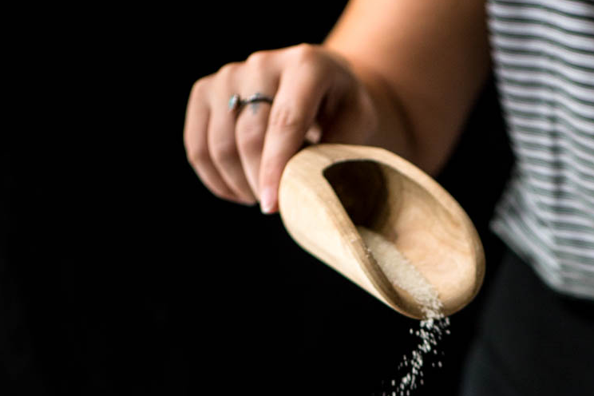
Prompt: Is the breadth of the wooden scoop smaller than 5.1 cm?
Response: No

